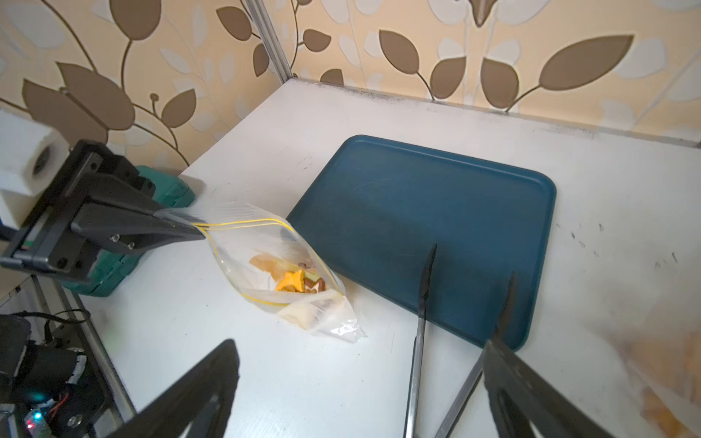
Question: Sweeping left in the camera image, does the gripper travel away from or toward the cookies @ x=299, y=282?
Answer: Toward

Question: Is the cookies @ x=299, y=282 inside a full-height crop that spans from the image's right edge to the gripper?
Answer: No

